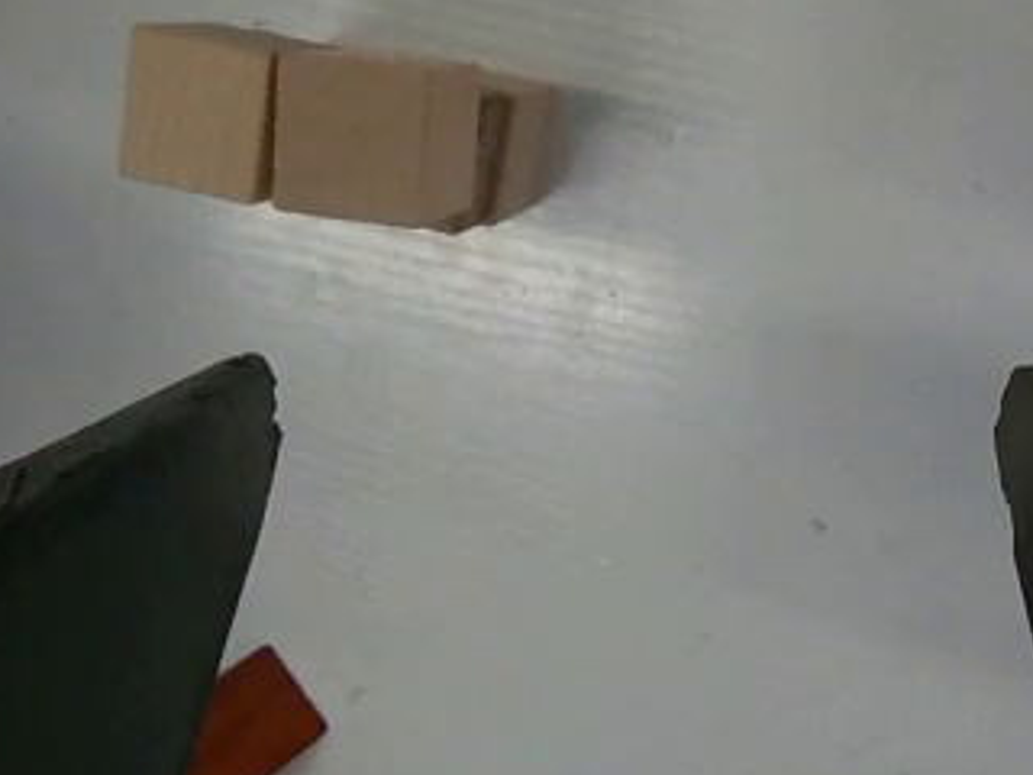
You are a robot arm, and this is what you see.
| the plain cube seen at column 376, row 134 width (real) | 3.7 cm |
| estimated depth of the plain cube seen at column 376, row 134 | 23.5 cm |
| depth reading for the tan cube seen at column 195, row 101 | 24.2 cm |
